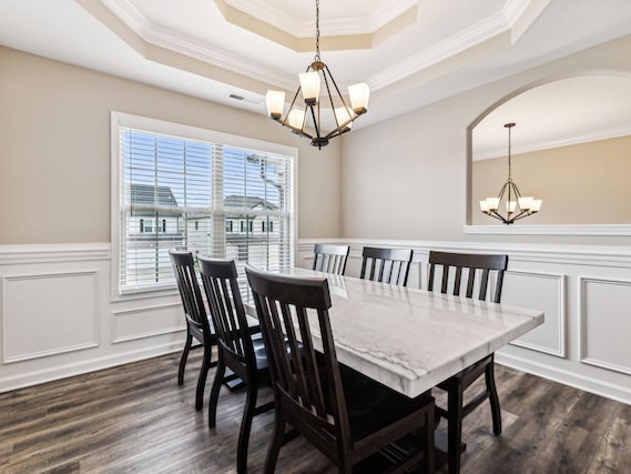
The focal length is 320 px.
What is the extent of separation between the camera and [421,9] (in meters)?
2.30

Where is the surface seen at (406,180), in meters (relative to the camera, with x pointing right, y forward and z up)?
(1.01, 3.60, 0.63)

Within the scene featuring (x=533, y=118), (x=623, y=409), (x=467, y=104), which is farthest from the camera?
(x=533, y=118)

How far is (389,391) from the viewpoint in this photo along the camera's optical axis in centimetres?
132

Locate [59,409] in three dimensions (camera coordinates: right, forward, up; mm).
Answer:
(-1648, 2110, -1107)

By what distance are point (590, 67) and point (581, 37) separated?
26 centimetres

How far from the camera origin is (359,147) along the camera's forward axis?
13.6ft

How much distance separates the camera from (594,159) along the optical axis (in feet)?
16.0

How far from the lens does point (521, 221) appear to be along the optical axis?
6089mm

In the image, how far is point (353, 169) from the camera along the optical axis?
4229mm

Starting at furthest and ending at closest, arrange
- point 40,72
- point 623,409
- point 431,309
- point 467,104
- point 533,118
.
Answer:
point 533,118 > point 467,104 > point 40,72 > point 623,409 > point 431,309

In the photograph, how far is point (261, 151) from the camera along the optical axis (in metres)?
3.62

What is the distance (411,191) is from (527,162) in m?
3.52

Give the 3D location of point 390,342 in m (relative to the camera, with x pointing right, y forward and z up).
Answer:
(0.27, 1.14, -0.37)

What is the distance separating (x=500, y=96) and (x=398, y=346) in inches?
105

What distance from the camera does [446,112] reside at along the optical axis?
3.20 metres

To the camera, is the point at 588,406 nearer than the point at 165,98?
Yes

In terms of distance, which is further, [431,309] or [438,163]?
[438,163]

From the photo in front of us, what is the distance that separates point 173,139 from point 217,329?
6.77 feet

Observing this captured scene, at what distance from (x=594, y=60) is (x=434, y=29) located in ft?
3.77

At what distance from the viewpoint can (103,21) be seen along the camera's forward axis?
2135 millimetres

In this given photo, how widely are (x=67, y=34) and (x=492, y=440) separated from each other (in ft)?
12.0

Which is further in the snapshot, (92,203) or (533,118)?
(533,118)
